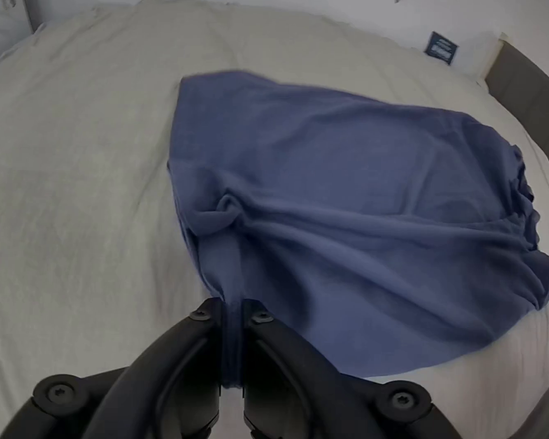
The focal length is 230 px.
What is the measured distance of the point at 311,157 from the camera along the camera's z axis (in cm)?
20.6

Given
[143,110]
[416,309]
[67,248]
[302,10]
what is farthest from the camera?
[302,10]

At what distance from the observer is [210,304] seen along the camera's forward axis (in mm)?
102

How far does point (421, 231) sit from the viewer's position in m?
0.186

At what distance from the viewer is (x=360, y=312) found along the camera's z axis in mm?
153

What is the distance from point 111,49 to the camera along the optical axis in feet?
0.852

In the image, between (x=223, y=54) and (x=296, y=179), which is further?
(x=223, y=54)

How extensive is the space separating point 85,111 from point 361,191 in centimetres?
30.1

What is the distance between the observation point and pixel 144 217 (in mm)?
149

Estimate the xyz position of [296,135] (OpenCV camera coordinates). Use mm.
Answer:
(23, -78, 212)

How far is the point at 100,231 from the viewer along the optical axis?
136 mm

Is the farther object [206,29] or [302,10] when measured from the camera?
[302,10]

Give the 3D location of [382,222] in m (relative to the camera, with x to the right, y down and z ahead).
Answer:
(0.088, 0.004, 0.181)

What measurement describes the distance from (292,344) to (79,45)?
0.584m

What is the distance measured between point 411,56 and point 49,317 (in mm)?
963

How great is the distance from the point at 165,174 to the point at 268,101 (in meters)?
0.134

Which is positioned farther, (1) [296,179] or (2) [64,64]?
(2) [64,64]

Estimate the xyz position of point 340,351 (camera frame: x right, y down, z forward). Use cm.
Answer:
(4.6, 8.8, 14.0)

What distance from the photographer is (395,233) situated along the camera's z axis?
0.598 feet

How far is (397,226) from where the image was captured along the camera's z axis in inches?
7.19

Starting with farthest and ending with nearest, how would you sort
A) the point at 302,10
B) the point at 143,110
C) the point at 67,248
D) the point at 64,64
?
the point at 302,10
the point at 64,64
the point at 143,110
the point at 67,248

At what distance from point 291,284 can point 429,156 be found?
9.38 inches

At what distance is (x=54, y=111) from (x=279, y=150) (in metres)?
0.277
